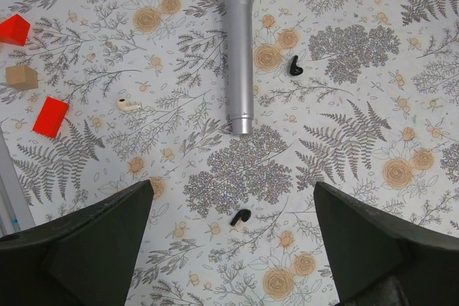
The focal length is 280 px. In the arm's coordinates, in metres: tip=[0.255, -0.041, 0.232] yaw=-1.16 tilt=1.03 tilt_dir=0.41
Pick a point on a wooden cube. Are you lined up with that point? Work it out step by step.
Wooden cube: pixel (21, 76)
Going straight down, the gripper lands at: (233, 194)
Error right in the image ≈ -0.281 m
Error up in the image ≈ 0.153 m
Image right, in the arm's axes = (cos(yaw), sin(yaw)) = (cos(-1.16), sin(-1.16)) = (0.399, -0.917)
Image up, in the arm's axes = (-sin(yaw), cos(yaw)) = (0.917, 0.399)
Move = error right × image right + error up × image up = -0.281 × (0.399, -0.917) + 0.153 × (0.917, 0.399) = (0.028, 0.319) m
Target = tip + move = (0.255, -0.041) + (0.028, 0.319) = (0.283, 0.278) m
Length of the move = √(0.028² + 0.319²) = 0.320 m
Lined up (within 0.02 m)? 0.320 ≥ 0.02, so no
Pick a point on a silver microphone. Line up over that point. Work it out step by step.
Silver microphone: pixel (240, 83)
Going straight down, the gripper lands at: (233, 194)
Error right in the image ≈ 0.009 m
Error up in the image ≈ 0.140 m
Image right, in the arm's axes = (cos(yaw), sin(yaw)) = (cos(-1.16), sin(-1.16)) = (0.399, -0.917)
Image up, in the arm's axes = (-sin(yaw), cos(yaw)) = (0.917, 0.399)
Move = error right × image right + error up × image up = 0.009 × (0.399, -0.917) + 0.140 × (0.917, 0.399) = (0.132, 0.048) m
Target = tip + move = (0.255, -0.041) + (0.132, 0.048) = (0.387, 0.007) m
Length of the move = √(0.132² + 0.048²) = 0.140 m
Lined up to begin with (within 0.02 m)? 0.140 ≥ 0.02, so no
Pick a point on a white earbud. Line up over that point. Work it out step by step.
White earbud: pixel (122, 104)
Going straight down, the gripper lands at: (233, 194)
Error right in the image ≈ -0.150 m
Error up in the image ≈ 0.119 m
Image right, in the arm's axes = (cos(yaw), sin(yaw)) = (cos(-1.16), sin(-1.16)) = (0.399, -0.917)
Image up, in the arm's axes = (-sin(yaw), cos(yaw)) = (0.917, 0.399)
Move = error right × image right + error up × image up = -0.150 × (0.399, -0.917) + 0.119 × (0.917, 0.399) = (0.049, 0.185) m
Target = tip + move = (0.255, -0.041) + (0.049, 0.185) = (0.304, 0.144) m
Length of the move = √(0.049² + 0.185²) = 0.191 m
Lined up to begin with (within 0.02 m)? 0.191 ≥ 0.02, so no
